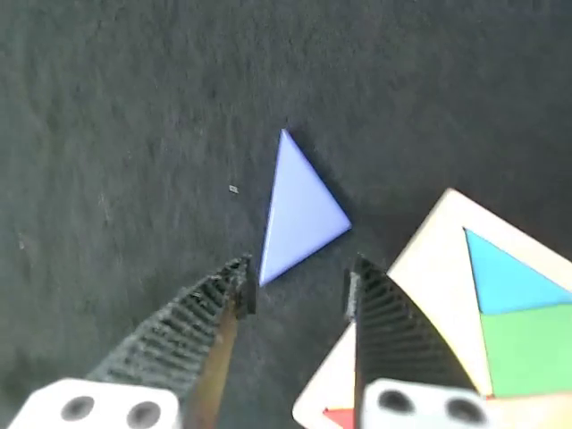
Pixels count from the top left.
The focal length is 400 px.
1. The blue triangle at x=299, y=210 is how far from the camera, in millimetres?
186 millimetres
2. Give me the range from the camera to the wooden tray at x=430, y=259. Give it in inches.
6.9 inches
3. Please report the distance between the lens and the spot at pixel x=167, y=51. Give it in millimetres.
191 millimetres
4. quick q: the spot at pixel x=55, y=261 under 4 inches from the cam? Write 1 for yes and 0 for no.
0
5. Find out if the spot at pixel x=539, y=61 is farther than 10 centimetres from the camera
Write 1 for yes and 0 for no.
1
